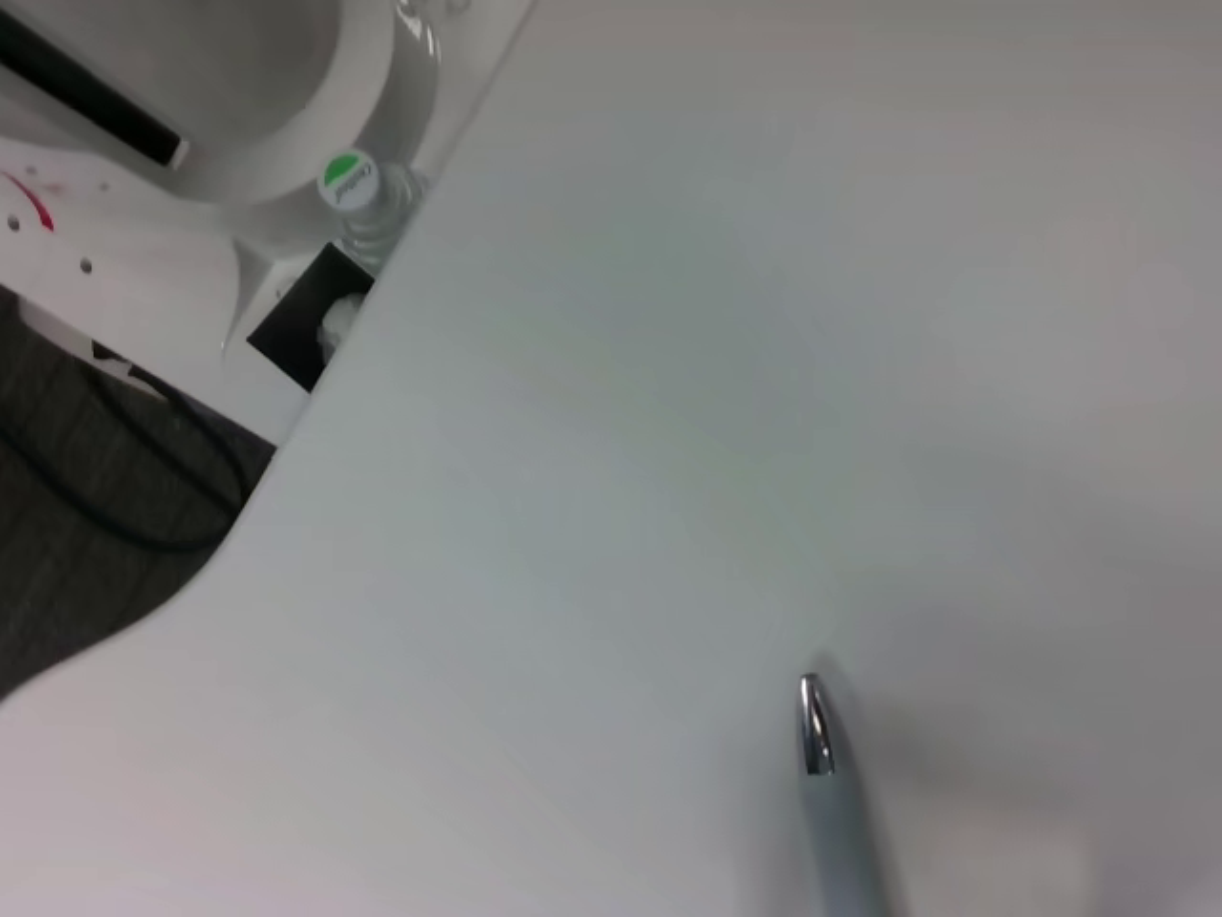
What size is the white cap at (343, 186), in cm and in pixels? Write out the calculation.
Actual span ≈ 3.0 cm
Opposite edges: (327, 203), (371, 160)
Span in pixels = √((371 − 327)² + (203 − 160)²) = 62 px
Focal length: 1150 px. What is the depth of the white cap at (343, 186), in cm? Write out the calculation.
Distance = focal length × actual span / span in pixels = 1150 × 3.0 / 62 = 55.6 cm
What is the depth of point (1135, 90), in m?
0.21
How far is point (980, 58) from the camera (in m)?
0.21
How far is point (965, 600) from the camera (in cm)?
20.5
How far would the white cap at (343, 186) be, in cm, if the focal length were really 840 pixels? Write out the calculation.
Distance = focal length × actual span / span in pixels = 840 × 3.0 / 62 = 40.6 cm
